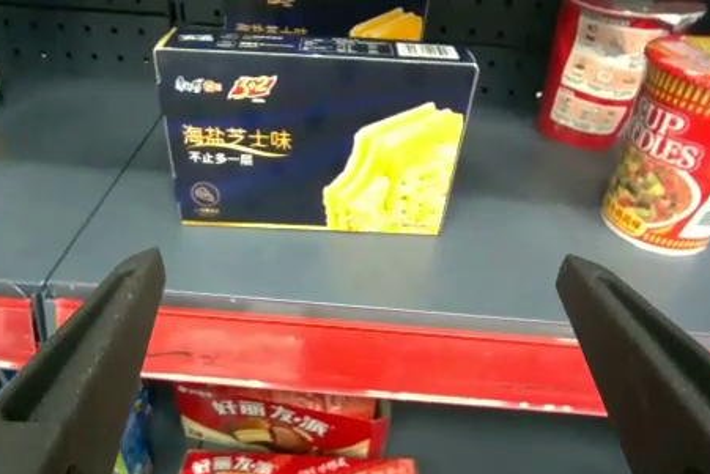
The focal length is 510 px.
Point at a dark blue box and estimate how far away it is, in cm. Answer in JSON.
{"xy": [315, 139], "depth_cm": 27.0}
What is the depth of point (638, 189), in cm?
30.5
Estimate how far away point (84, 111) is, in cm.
42.4
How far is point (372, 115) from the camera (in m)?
0.263
